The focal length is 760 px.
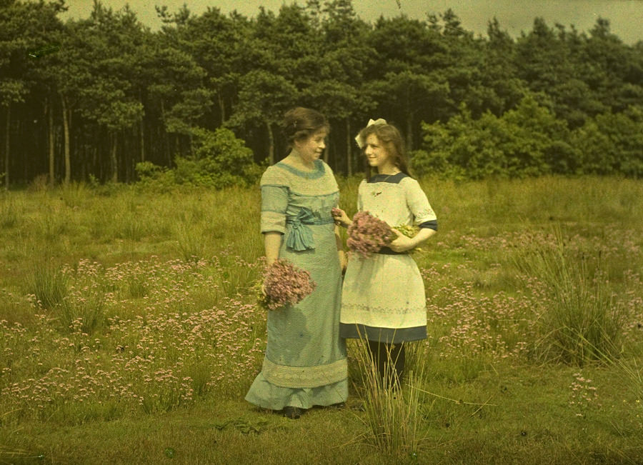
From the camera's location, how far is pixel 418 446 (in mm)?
4633

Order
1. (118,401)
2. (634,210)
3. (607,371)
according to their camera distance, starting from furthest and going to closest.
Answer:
(634,210), (607,371), (118,401)

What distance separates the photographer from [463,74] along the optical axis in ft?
103

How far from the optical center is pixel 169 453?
447cm

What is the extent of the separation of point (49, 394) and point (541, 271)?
4.69m

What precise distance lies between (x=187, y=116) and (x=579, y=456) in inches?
667

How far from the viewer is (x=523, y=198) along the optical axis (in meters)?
15.9

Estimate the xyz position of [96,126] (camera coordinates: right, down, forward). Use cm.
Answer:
(-685, -322, 2306)

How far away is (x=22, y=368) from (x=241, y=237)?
199 inches

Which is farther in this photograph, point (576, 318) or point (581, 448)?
point (576, 318)

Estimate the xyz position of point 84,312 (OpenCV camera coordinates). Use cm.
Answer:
(-231, 78, 739)

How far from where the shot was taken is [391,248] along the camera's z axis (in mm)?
4996

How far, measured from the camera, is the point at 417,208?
501 centimetres

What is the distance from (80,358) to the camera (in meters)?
6.25

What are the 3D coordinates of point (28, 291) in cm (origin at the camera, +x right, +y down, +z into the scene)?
(-327, 66, 847)

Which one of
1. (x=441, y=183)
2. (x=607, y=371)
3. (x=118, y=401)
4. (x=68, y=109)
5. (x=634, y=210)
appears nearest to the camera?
(x=118, y=401)

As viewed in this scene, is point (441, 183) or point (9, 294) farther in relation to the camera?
point (441, 183)

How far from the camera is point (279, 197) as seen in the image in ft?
16.5

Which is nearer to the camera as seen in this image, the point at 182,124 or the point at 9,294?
the point at 9,294

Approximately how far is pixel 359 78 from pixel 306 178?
796 inches

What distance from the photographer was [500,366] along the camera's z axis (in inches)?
264

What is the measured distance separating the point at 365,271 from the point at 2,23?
10155 millimetres

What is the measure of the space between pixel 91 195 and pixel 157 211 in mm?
2195
